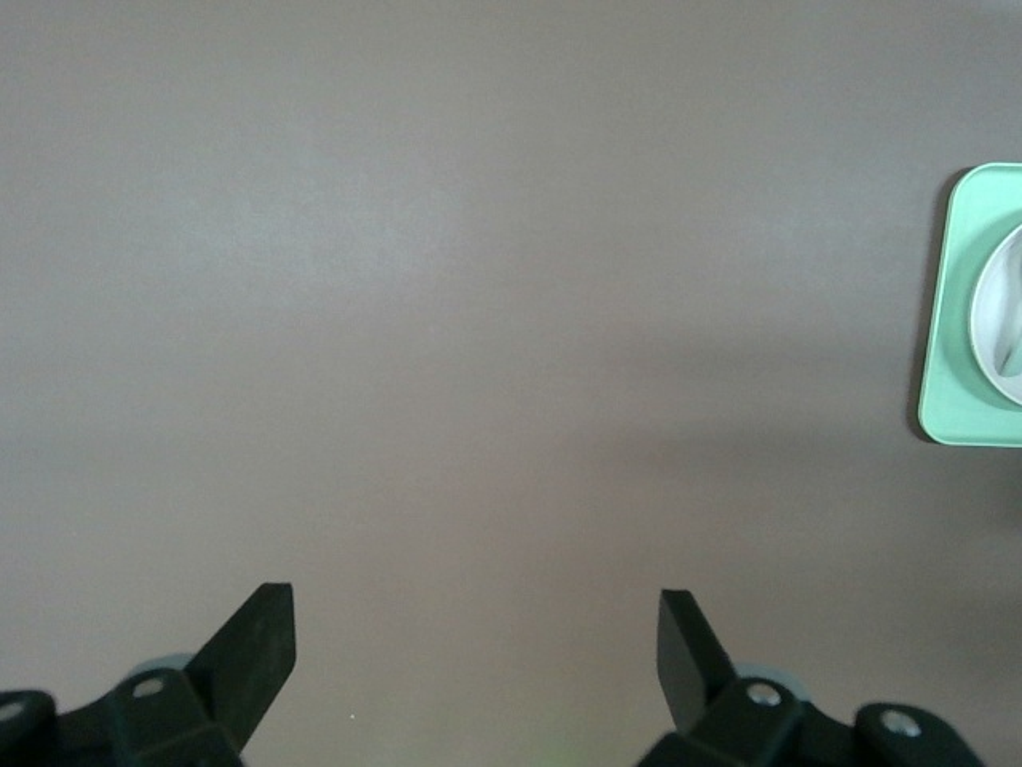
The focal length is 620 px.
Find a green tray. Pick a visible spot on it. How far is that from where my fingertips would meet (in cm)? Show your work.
Where the fingertips would meet: pixel (477, 624), depth ≈ 16.4 cm
Green tray: pixel (963, 411), depth ≈ 60.2 cm
Ahead = object depth - fingertip depth = 60.2 - 16.4 = 43.8 cm
Right of the fingertips ≈ 45.0 cm
Down from the fingertips ≈ -4.2 cm
Total distance = √(ahead² + right² + down²) = √(43.8² + 45.0² + (-4.2)²) = 62.9 cm
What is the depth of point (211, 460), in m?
0.63
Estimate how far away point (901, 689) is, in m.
0.66
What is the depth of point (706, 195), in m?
0.58
